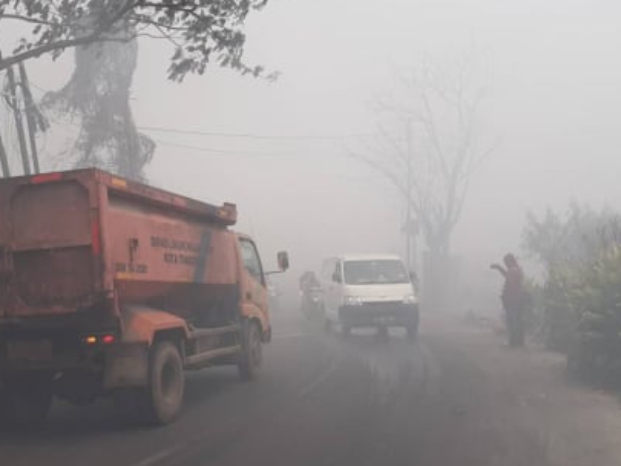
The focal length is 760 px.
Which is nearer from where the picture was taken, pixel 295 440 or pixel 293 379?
pixel 295 440

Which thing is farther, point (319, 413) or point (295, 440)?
point (319, 413)

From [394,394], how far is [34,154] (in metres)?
10.9

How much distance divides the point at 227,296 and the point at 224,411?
2636 mm

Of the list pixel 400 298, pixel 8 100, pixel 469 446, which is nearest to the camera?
pixel 469 446

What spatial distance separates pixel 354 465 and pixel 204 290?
461cm

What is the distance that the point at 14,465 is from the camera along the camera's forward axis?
21.8 feet

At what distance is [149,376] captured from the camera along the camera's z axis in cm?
812

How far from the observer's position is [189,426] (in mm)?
8308

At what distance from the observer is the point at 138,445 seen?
737 centimetres

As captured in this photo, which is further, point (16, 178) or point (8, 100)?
point (8, 100)

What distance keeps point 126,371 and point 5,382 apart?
1.40 metres

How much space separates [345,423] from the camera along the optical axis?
8300 mm

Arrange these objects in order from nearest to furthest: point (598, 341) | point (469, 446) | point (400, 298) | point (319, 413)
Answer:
point (469, 446), point (319, 413), point (598, 341), point (400, 298)

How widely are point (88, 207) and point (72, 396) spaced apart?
2.35 metres

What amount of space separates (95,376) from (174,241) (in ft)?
7.10

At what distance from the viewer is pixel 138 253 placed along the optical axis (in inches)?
327

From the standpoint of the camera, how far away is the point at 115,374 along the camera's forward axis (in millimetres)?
7837

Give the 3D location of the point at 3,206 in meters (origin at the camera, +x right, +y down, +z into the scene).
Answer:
(-3.19, -0.28, 7.66)

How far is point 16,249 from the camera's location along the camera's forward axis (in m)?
7.60

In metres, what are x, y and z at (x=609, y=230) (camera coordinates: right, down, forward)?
(9.93, -0.06, 26.36)

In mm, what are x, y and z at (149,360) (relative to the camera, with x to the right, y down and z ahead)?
(-1780, 1417, 8240)

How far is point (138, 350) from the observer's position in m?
7.97
